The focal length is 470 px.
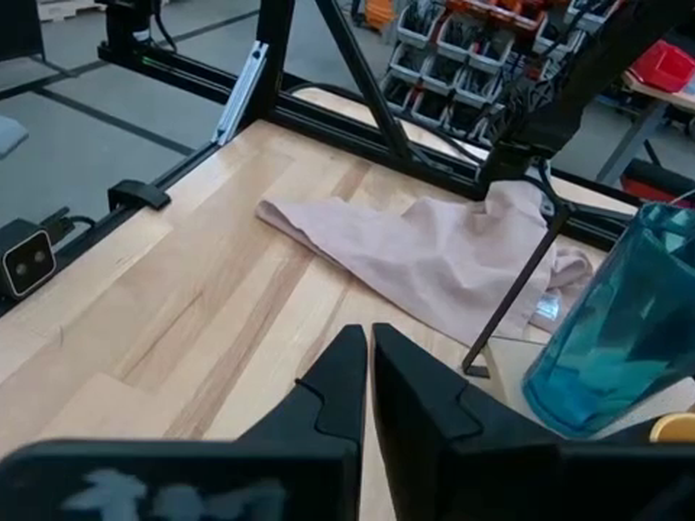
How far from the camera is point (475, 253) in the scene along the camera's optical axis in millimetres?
529

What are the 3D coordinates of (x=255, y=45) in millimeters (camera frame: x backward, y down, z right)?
(-620, -288, -123)

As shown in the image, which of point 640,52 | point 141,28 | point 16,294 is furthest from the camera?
point 141,28

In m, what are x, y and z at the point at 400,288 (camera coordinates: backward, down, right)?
(-0.469, 0.028, 0.052)

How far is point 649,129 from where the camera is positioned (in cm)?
220.1

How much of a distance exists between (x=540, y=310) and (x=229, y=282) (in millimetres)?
323

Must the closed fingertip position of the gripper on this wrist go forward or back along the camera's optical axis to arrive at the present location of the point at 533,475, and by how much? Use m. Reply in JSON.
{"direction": "back", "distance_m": 0.070}

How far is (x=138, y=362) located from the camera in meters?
0.342

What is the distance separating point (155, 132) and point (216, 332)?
6.776 ft

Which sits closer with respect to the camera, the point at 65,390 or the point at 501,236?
the point at 65,390

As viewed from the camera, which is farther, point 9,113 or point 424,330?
point 9,113

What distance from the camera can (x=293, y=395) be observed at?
6.9 cm

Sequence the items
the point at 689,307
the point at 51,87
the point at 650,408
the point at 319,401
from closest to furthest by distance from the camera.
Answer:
the point at 319,401, the point at 689,307, the point at 650,408, the point at 51,87

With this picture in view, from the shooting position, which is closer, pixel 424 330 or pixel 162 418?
pixel 162 418

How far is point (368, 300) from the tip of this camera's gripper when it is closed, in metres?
0.352

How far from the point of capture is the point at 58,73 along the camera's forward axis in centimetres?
236.1

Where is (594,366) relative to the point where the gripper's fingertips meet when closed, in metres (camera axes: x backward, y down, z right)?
(-0.195, 0.048, 0.152)

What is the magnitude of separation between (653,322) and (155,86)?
2756mm

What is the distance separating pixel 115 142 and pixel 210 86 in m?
1.585

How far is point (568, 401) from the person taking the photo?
328 millimetres

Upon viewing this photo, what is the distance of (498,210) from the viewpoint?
23.15 inches

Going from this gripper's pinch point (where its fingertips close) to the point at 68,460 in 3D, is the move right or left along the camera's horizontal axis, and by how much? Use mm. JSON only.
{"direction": "left", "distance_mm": 25}

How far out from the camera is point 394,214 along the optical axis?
1.910ft

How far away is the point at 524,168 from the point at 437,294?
0.260 meters

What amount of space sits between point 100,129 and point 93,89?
41.9 cm

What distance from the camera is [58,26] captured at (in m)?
2.778

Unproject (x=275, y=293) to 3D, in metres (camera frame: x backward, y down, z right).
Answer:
(-0.434, 0.030, -0.067)
